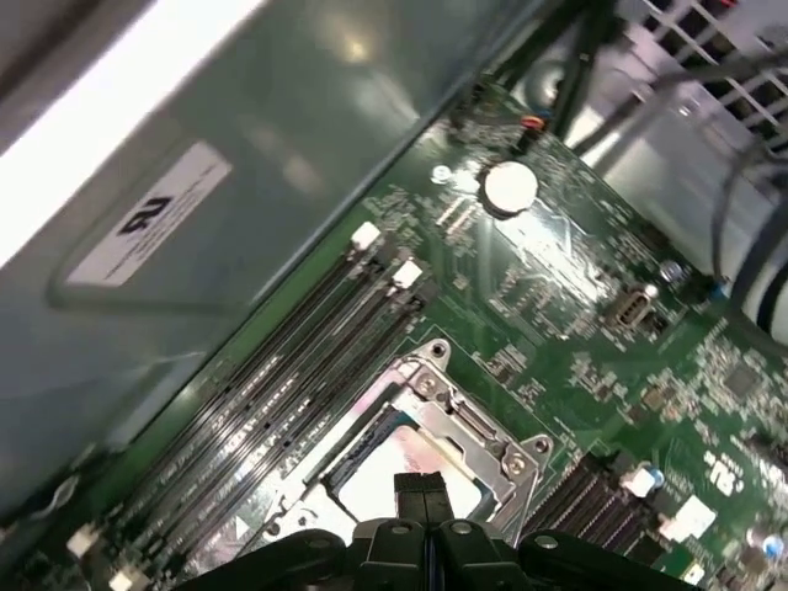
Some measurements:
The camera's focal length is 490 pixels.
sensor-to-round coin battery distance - 0.189 m
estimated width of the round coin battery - 0.021 m
